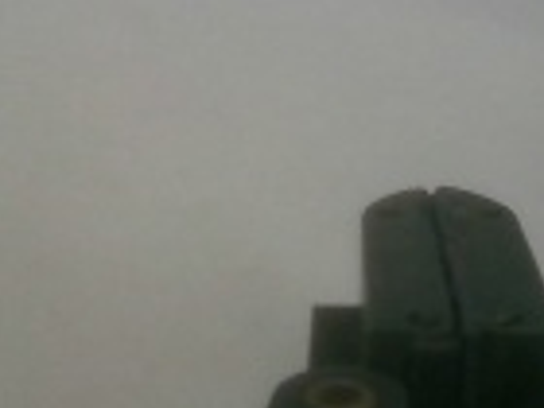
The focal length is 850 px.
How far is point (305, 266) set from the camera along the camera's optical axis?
17.7 cm

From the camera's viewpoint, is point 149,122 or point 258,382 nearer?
point 258,382

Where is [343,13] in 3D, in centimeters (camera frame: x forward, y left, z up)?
(19.1, -1.7, 4.3)

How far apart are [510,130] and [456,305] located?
0.10 meters

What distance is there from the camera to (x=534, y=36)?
0.597ft

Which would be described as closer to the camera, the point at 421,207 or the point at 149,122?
the point at 421,207

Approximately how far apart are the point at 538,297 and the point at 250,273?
0.10 m

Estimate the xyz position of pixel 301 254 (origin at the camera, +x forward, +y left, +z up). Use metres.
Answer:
(0.178, -0.007, -0.011)

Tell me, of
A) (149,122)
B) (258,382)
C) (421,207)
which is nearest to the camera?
(421,207)

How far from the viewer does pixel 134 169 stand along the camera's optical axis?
0.19m

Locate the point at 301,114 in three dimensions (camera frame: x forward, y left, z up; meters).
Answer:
(0.186, -0.007, 0.020)

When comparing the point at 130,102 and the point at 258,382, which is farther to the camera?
the point at 130,102

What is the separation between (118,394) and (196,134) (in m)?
0.06

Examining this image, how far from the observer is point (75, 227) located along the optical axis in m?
0.19

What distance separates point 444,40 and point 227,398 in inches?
3.55

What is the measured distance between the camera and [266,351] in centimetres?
17.3

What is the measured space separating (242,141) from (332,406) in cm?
11.9

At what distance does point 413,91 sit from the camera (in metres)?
0.18

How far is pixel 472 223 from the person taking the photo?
108mm

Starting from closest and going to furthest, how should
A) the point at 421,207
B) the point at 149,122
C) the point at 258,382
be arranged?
1. the point at 421,207
2. the point at 258,382
3. the point at 149,122

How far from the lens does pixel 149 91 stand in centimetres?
19.4

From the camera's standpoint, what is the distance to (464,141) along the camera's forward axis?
178 mm

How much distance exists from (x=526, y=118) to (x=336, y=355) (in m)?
0.11
